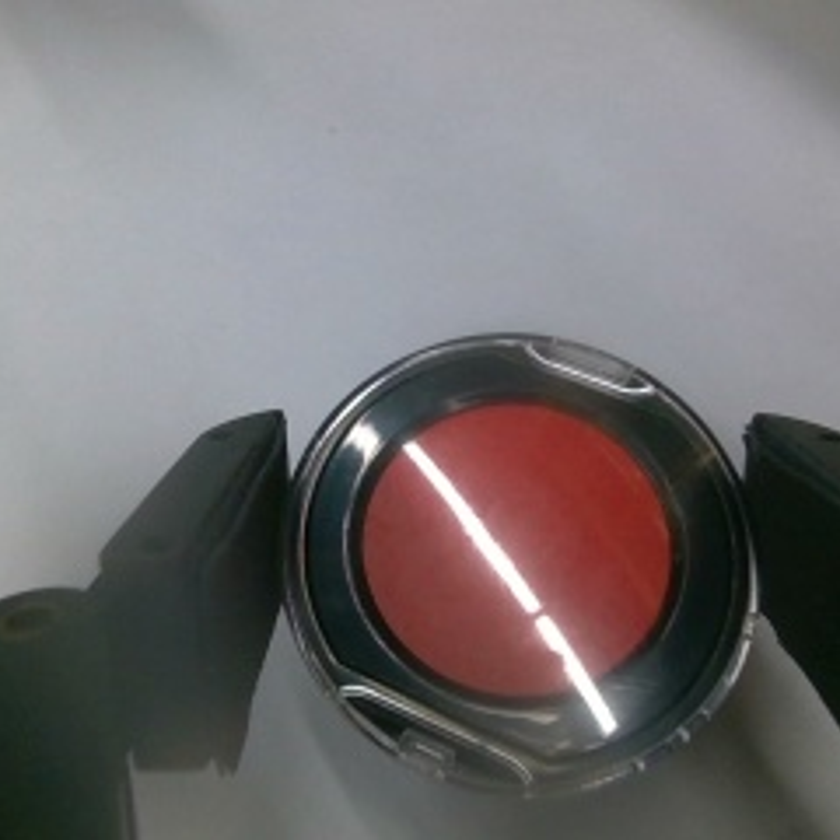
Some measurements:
Can you estimate how wide the round red-lidded tin seen at [523, 586] actually is in millimeters? Format: JSON
Answer:
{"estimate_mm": 50}
